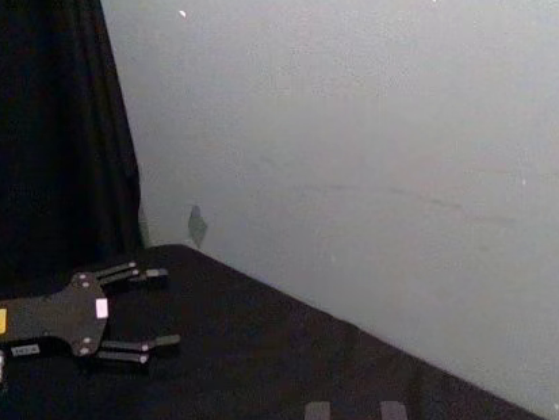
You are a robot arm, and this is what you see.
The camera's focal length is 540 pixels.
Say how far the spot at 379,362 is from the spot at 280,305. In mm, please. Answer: 183 mm
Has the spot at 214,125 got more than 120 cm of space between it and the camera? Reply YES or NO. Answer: NO
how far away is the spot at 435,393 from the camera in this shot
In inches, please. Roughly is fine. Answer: 19 in
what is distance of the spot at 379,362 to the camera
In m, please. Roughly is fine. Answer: 0.55 m
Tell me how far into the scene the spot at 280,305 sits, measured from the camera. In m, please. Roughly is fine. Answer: 0.70 m
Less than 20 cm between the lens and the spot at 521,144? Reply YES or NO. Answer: NO
